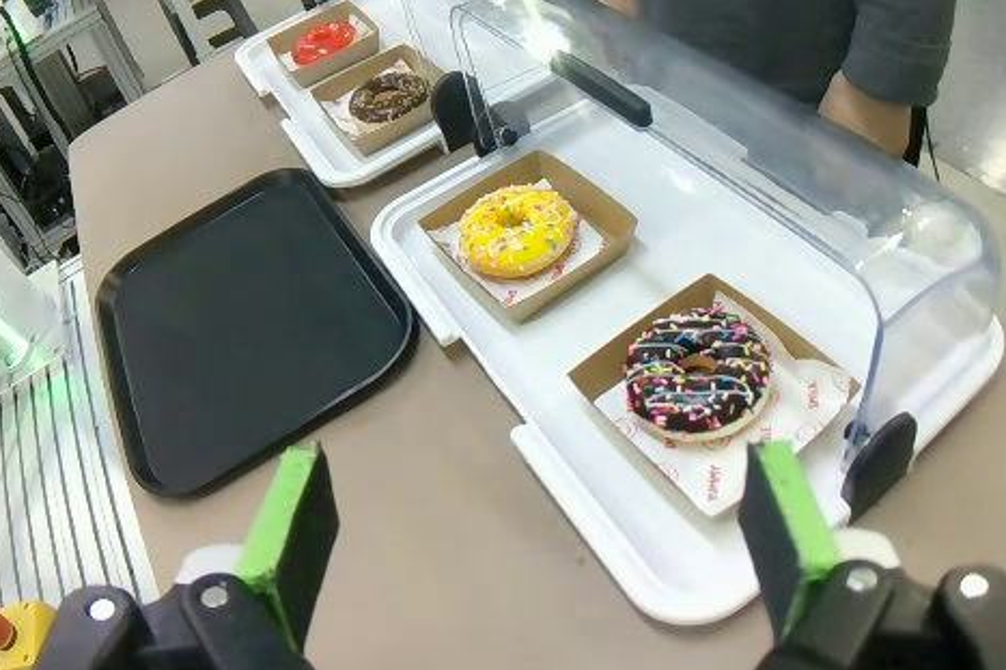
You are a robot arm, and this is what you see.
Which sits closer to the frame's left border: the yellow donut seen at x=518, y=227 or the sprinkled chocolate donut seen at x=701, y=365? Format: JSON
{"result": "the yellow donut"}
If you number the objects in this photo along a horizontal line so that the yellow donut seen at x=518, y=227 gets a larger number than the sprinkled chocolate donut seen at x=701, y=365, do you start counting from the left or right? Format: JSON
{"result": "right"}
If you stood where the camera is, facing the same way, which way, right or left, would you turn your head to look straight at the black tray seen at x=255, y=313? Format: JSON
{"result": "left"}
